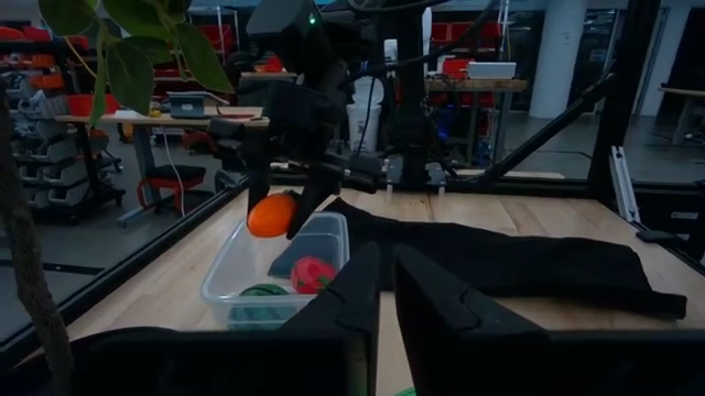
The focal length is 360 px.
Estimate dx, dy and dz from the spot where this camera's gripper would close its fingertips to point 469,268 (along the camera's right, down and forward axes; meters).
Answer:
(0.138, 0.068, 0.350)

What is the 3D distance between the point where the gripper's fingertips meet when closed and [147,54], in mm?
126

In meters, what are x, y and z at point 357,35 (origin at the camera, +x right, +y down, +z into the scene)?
(0.003, -0.187, 0.401)

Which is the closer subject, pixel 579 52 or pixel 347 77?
pixel 347 77

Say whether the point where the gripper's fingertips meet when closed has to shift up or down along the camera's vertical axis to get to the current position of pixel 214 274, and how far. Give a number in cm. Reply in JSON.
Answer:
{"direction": "down", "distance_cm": 4.6}

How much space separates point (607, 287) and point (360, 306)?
17.31 inches

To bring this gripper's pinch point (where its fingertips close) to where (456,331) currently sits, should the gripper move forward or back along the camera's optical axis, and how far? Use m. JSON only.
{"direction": "back", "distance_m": 0.051}

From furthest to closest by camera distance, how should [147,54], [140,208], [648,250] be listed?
[140,208]
[648,250]
[147,54]

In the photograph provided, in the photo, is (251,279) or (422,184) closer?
(251,279)

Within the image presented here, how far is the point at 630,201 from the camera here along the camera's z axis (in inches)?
25.06

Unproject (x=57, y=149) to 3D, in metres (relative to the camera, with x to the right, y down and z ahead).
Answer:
(-2.206, -0.390, 2.617)

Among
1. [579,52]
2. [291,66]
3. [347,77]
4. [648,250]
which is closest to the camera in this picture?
[291,66]

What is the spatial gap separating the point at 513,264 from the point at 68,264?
105.00 inches

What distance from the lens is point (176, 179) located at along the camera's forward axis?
2701 millimetres

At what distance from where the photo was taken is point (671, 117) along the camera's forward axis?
4.515m

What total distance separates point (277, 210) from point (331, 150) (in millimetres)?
86

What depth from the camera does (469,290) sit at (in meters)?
0.073

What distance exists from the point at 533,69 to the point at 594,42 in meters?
0.793

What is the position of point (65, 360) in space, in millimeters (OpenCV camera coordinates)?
(-133, 73, 162)

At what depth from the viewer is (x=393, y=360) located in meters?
0.329

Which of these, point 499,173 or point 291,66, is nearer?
point 291,66

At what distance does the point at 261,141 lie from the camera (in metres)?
0.367

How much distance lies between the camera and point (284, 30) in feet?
1.060

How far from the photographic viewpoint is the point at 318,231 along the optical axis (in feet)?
1.448

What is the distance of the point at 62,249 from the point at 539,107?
528.8cm

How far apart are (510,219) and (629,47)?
1.200ft

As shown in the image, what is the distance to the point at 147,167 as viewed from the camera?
2779mm
